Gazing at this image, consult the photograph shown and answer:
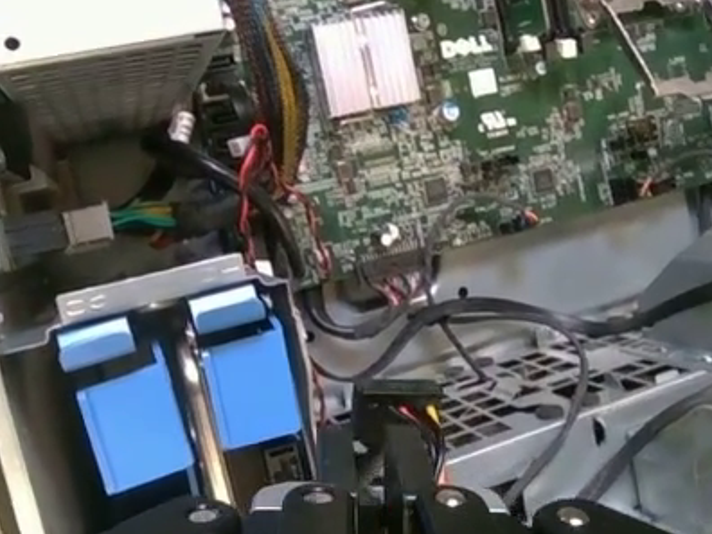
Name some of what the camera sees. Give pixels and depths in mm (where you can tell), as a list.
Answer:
- green motherboard (461,81): 339 mm
- plug (383,416)

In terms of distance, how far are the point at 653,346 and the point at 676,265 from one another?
3.9 cm

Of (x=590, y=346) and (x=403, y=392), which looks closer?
(x=403, y=392)

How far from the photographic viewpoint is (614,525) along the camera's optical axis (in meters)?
0.106

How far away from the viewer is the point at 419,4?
1.082 ft

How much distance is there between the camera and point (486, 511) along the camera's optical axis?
4.51 inches

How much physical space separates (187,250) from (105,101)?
69mm

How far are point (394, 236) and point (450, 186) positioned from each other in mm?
37

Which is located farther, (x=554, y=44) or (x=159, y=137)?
(x=554, y=44)

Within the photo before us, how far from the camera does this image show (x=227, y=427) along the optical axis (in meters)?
0.175

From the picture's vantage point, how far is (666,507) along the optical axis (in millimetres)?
270

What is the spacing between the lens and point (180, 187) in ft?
0.949

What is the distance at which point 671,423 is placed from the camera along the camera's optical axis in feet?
0.842

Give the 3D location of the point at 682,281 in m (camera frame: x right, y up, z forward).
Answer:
(0.140, -0.006, 0.313)

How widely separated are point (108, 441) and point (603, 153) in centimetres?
29.3

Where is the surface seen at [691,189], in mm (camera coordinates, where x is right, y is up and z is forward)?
(184, 43, 399)

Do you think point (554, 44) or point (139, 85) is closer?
point (139, 85)

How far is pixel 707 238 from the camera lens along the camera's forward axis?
0.999 ft
